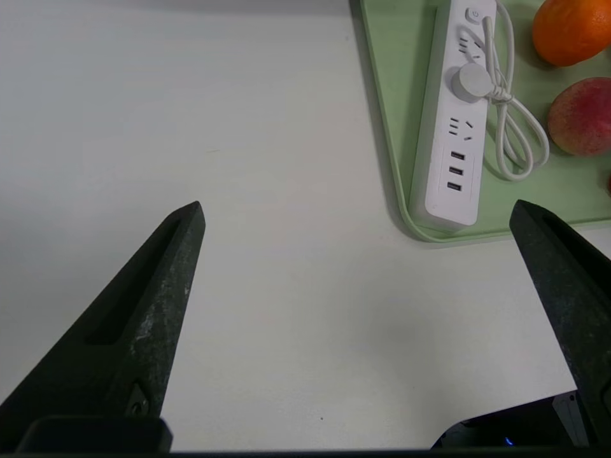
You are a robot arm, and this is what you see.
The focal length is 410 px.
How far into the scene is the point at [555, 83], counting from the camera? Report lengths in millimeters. 427 millimeters.
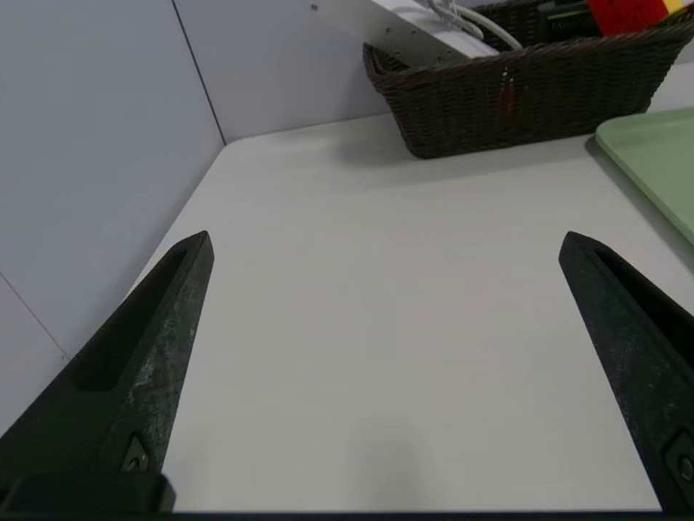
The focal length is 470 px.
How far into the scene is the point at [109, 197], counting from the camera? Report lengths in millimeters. 408 millimeters.
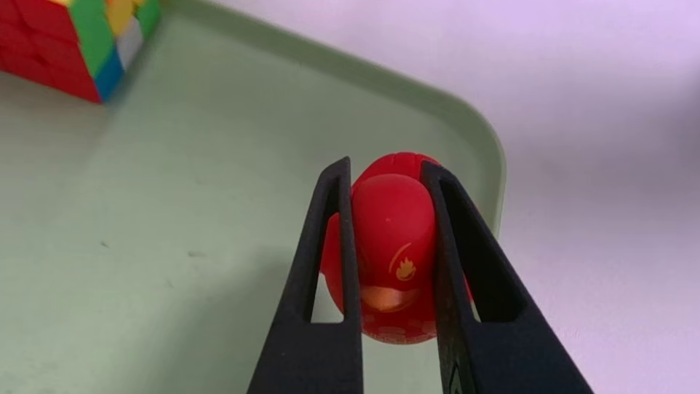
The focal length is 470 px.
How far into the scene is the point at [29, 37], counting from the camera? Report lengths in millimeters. 168 millimeters.
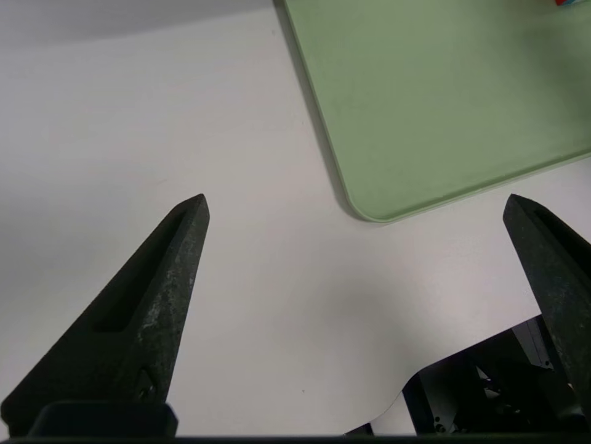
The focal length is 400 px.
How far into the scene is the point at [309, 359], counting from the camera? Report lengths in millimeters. 355 millimeters.
